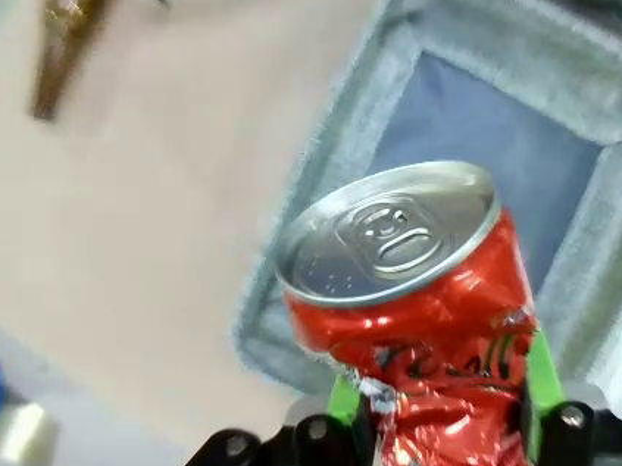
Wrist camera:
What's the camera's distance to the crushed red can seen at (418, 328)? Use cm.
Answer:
roughly 10.9 cm
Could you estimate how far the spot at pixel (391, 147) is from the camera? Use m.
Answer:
roughly 0.380 m
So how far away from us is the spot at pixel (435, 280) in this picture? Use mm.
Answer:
roughly 107 mm
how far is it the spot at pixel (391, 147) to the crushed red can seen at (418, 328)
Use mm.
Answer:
roughly 285 mm
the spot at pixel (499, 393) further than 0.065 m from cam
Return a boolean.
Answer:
true
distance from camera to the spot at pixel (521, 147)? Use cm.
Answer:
roughly 36.7 cm
